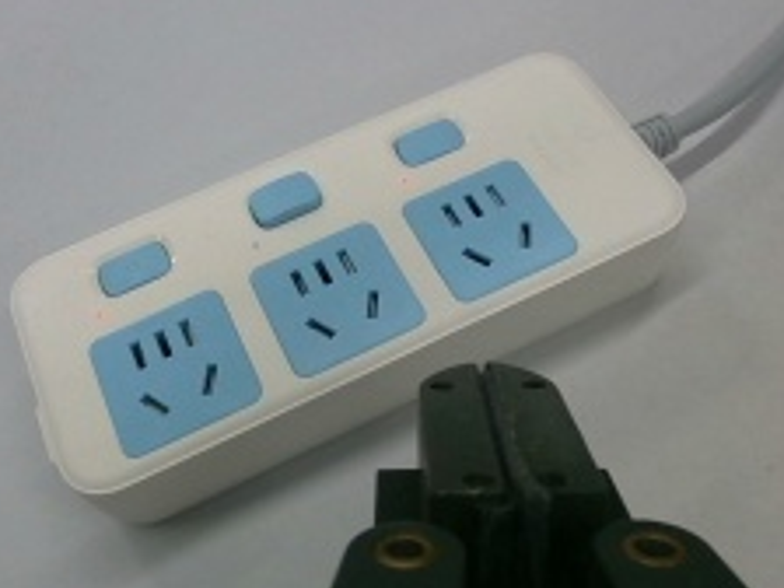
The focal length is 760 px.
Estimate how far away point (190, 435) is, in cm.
17.3
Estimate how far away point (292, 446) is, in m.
0.187
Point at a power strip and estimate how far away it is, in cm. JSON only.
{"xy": [355, 313], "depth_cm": 18.3}
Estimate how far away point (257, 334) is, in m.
0.183
